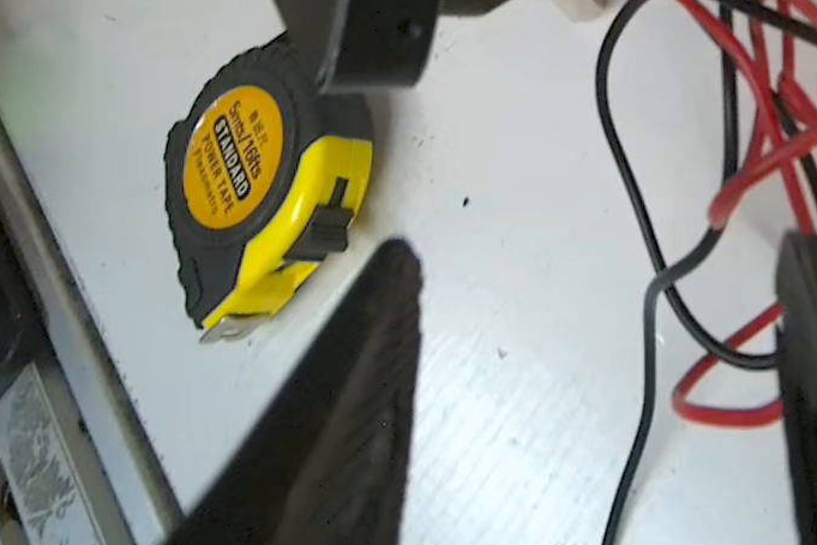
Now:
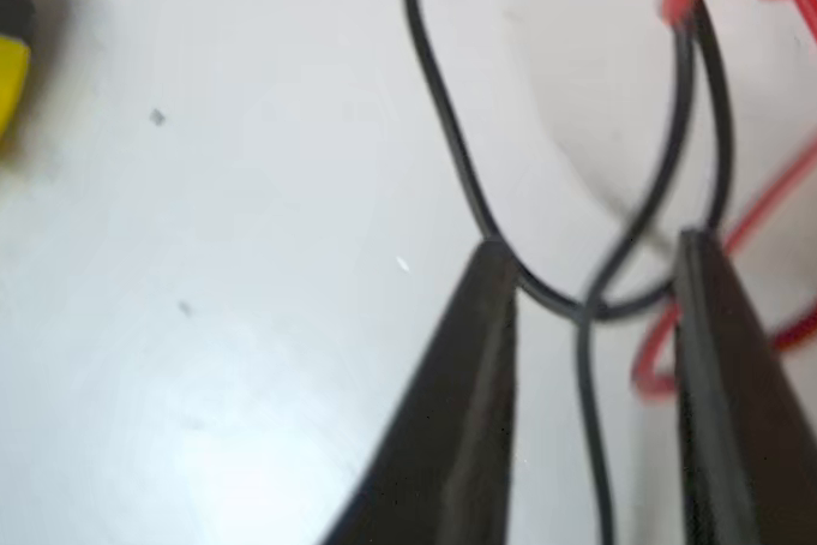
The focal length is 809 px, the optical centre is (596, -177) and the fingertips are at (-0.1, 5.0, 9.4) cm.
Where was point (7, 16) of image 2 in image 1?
[358, 123]
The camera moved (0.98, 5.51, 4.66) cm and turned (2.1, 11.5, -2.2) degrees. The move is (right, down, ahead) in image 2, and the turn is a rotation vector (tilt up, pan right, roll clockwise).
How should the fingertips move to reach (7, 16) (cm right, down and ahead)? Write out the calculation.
Same point in image 1: (358, 123)
Lens distortion: small, but non-square pixels can throw off triangulation
Depth by eye ≈ 20.1 cm
Right of the camera ≈ -14.7 cm
Down from the camera ≈ 4.5 cm
From the fingertips = (right, down, depth) − fingertips = (-14.7, 4.5, 20.1) − (-0.1, 5.0, 9.4) = (-14.6, -0.5, 10.7) cm
Would the fingertips close on that exact spot? no
